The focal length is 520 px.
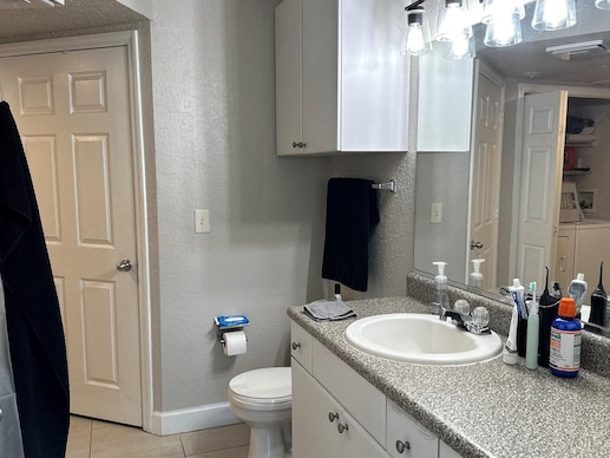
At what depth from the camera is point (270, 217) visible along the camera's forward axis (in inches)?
109

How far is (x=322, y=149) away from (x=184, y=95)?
2.76ft

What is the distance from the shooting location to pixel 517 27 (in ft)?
5.32

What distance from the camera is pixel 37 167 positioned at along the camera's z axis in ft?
8.90

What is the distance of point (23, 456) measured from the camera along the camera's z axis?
1.45m

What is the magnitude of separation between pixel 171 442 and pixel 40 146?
167cm

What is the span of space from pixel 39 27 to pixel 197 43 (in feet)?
2.54

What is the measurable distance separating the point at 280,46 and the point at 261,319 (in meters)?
1.42

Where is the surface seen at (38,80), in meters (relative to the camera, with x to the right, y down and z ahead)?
(-1.37, -0.76, 2.66)

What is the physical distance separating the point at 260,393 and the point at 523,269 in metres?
1.26

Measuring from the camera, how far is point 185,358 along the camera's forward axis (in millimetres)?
2696

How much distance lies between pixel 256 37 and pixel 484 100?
1.30 meters

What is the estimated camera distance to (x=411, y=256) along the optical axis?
218 centimetres

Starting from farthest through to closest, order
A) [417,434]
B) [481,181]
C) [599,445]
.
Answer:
[481,181] → [417,434] → [599,445]

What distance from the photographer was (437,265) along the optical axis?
1.93 meters

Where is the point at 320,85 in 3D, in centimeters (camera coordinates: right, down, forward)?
(6, -58, 210)

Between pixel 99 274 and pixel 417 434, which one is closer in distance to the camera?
pixel 417 434

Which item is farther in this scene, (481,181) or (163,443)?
(163,443)

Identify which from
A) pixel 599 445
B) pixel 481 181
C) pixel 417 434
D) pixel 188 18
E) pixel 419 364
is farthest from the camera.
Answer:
pixel 188 18

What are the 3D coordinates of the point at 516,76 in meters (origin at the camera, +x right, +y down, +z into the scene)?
(0.67, -0.48, 1.65)

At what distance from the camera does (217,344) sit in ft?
9.01

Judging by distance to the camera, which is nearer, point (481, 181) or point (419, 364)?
point (419, 364)

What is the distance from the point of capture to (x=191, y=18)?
8.22 ft
